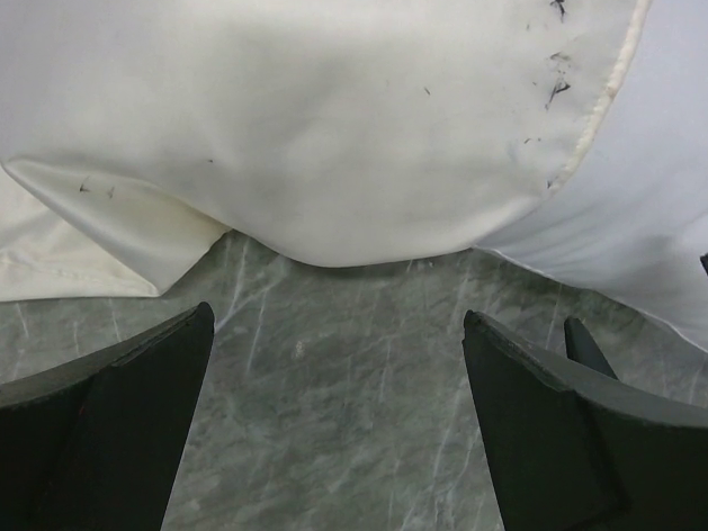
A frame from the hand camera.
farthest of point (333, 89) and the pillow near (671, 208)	the pillow near (671, 208)
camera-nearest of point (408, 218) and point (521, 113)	point (521, 113)
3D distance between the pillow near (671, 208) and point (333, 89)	19.3 centimetres
